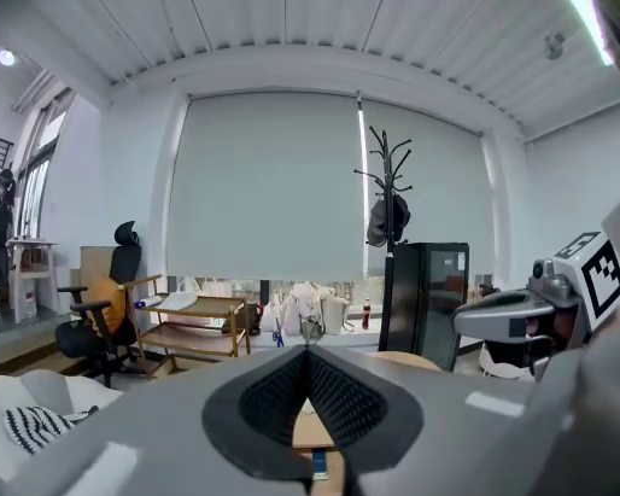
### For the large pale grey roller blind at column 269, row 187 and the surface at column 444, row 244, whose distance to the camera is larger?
The large pale grey roller blind at column 269, row 187

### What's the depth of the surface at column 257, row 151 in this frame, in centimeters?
150.1 centimeters

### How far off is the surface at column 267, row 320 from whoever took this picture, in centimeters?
126.3 centimeters

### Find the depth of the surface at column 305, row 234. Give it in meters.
1.506 meters

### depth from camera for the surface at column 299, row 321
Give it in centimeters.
125.0 centimeters

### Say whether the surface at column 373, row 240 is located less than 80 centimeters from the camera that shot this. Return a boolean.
False

